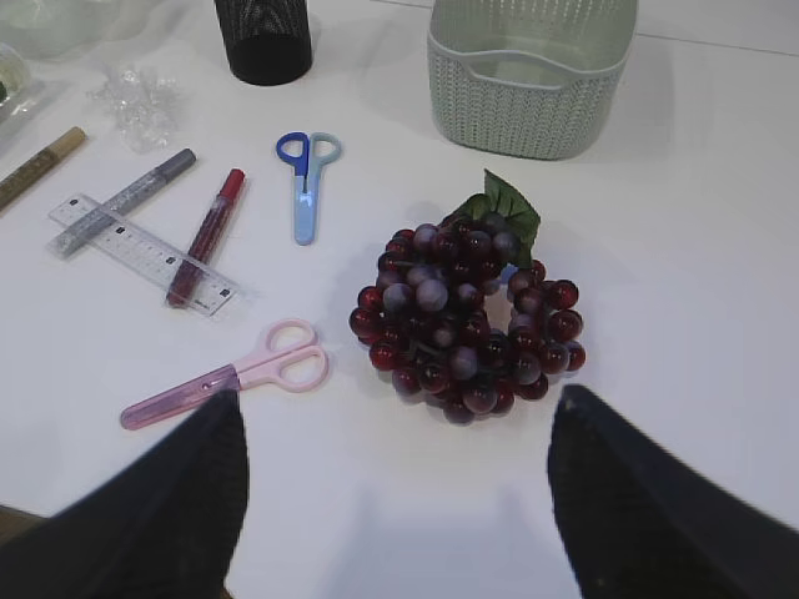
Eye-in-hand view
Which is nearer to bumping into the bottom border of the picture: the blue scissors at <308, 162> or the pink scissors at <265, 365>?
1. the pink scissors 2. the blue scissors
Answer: 1
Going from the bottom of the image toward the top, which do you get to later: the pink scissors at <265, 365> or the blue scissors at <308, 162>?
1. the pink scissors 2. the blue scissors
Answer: 2
